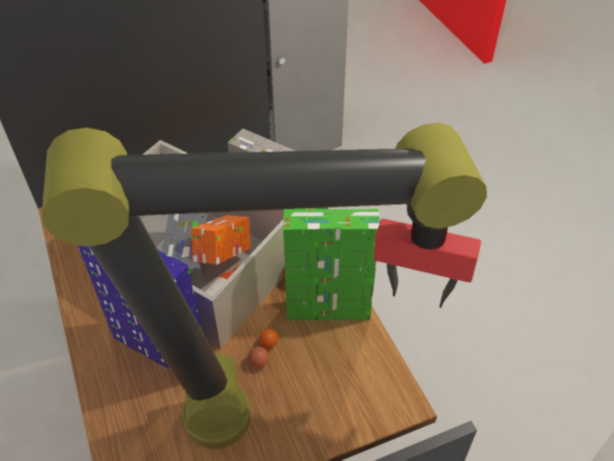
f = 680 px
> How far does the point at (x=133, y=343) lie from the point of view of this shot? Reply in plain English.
I'd say 1.40 m.
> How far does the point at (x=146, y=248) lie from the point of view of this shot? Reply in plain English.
I'd say 0.91 m.
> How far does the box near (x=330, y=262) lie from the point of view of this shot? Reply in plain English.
I'd say 1.33 m.
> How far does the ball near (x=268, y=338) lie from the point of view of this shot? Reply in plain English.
I'd say 1.41 m.
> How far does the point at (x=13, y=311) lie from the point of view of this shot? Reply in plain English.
I'd say 2.41 m.
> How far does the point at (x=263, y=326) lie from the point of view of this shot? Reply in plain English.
I'd say 1.47 m.
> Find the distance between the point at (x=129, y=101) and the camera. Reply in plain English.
The point at (x=129, y=101) sits about 1.68 m away.
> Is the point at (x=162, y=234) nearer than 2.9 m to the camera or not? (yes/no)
yes
